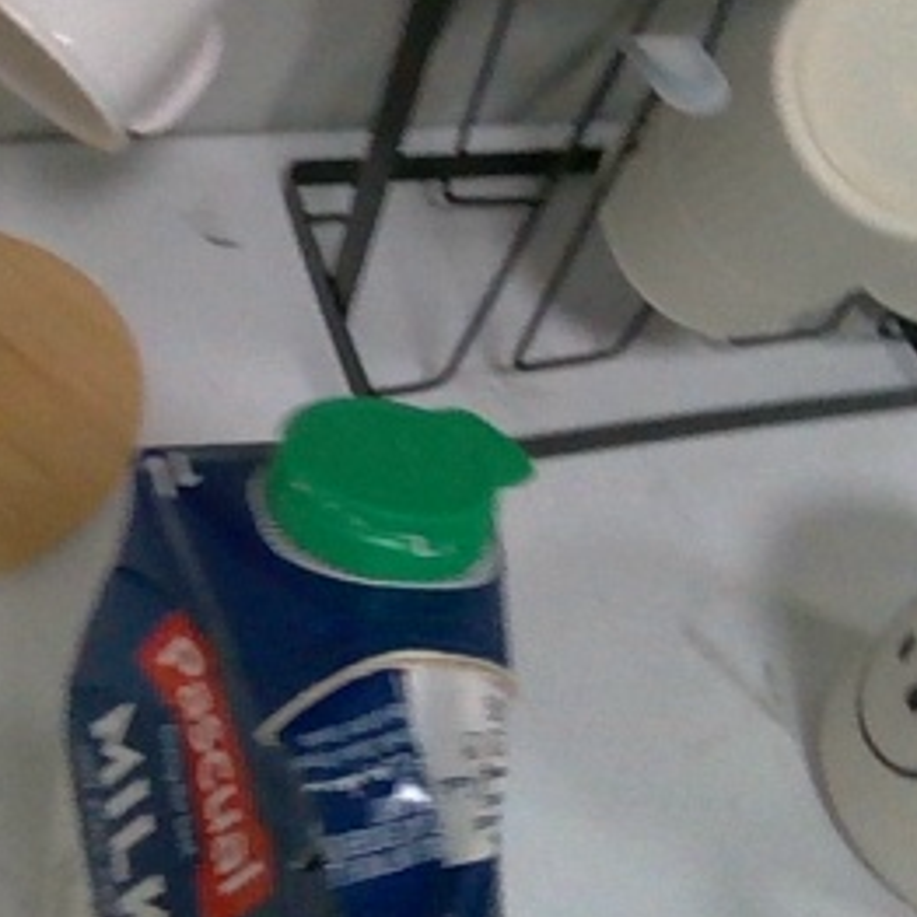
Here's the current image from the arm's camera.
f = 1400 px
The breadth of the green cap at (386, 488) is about 28 millimetres.
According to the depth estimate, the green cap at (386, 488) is 178 millimetres from the camera.
